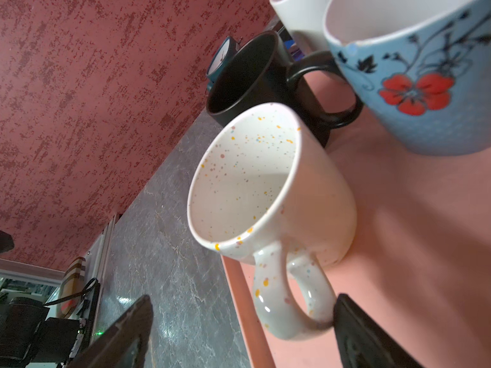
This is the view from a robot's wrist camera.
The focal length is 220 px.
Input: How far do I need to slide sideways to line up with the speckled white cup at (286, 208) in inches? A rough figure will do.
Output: 1 in right
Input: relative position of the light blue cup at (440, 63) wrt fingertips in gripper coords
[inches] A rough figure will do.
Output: 3 in right / 4 in up / 1 in forward
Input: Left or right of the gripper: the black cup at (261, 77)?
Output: right
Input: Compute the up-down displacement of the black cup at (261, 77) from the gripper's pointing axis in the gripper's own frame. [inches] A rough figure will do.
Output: 3 in up
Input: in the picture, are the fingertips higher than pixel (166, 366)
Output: yes
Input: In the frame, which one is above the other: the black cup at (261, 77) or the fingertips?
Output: the black cup at (261, 77)
